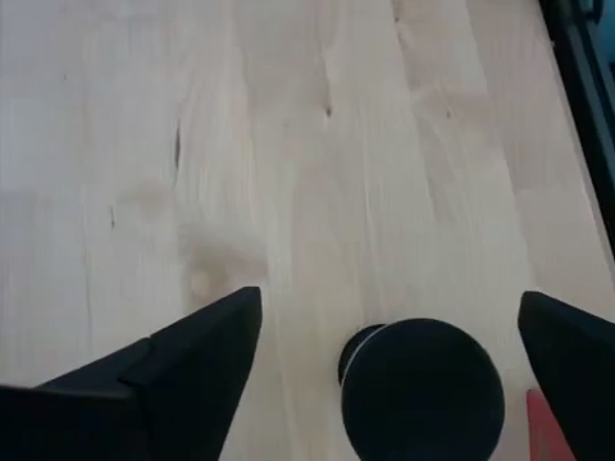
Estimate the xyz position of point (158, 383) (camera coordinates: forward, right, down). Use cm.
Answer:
(6.5, -2.2, 2.3)

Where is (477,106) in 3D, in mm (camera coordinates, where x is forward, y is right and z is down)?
(238, 101, -74)

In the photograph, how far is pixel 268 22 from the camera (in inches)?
10.19

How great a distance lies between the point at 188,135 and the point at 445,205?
5.94 inches

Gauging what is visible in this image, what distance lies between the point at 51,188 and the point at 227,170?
9.7cm

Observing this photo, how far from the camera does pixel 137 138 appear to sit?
24.7cm

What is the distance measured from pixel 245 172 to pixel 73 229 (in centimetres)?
9.7

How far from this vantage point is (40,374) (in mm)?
221

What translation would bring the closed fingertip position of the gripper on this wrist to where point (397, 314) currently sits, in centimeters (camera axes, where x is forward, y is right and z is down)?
(10.6, 2.6, 2.4)

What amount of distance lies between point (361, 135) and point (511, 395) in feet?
0.53

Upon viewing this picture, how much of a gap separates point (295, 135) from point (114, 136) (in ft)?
0.34

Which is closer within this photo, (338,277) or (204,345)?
(204,345)

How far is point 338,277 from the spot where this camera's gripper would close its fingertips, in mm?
113

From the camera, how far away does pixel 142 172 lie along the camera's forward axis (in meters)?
0.24

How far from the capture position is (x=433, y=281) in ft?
0.71

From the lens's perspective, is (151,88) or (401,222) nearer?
(401,222)

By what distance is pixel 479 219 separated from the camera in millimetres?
223

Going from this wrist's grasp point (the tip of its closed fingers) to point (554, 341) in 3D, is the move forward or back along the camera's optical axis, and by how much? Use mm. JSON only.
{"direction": "back", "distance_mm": 24}

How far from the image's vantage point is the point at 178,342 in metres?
0.08

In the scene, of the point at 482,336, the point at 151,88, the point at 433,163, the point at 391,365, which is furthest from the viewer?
the point at 151,88

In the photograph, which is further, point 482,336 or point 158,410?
point 482,336

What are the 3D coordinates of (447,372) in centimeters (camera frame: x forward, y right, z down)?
(11.8, 4.1, 4.2)

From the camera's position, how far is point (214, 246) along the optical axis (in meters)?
0.23

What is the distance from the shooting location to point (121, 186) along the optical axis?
0.24 meters

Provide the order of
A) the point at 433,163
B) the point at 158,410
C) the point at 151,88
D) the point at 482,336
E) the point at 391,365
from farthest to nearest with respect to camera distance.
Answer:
the point at 151,88, the point at 433,163, the point at 482,336, the point at 391,365, the point at 158,410

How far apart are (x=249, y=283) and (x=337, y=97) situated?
119 mm

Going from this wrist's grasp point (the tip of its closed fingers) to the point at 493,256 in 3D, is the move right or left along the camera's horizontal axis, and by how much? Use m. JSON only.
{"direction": "right", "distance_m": 0.081}
